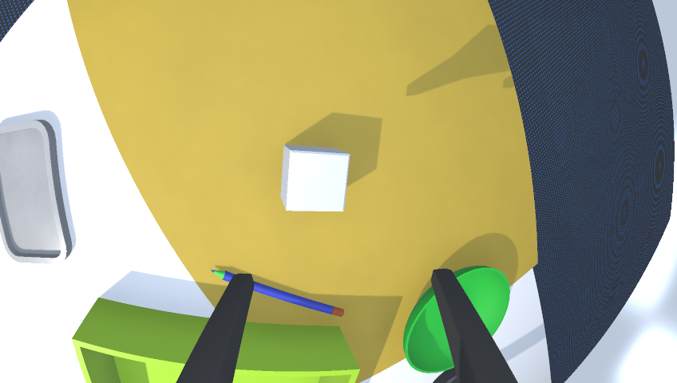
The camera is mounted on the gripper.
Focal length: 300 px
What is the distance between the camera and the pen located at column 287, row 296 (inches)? 10
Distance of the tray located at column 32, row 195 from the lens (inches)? 7
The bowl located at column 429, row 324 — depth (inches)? 13
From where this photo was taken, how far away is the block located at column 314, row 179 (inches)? 8
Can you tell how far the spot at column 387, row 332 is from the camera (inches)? 12
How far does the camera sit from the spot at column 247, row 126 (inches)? 9
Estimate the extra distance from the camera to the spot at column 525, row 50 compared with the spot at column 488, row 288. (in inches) 36
